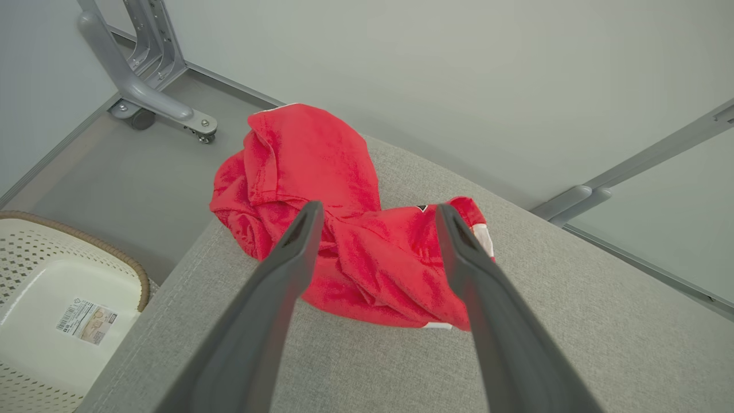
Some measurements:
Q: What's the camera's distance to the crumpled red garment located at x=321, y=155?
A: Looks like 24.2 cm.
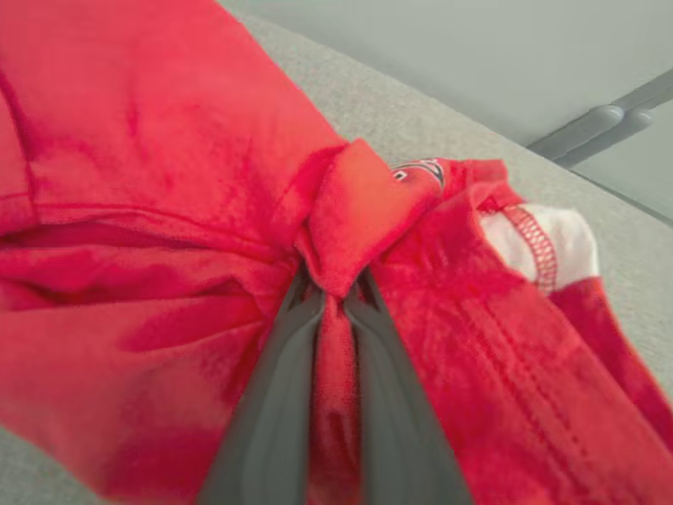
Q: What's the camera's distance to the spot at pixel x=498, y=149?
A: Looks like 15.6 cm.
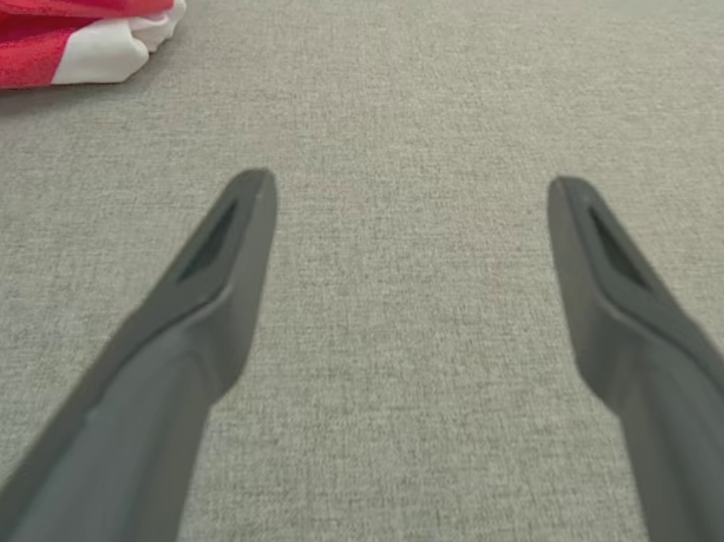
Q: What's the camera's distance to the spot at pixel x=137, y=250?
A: Looks like 22.9 cm.
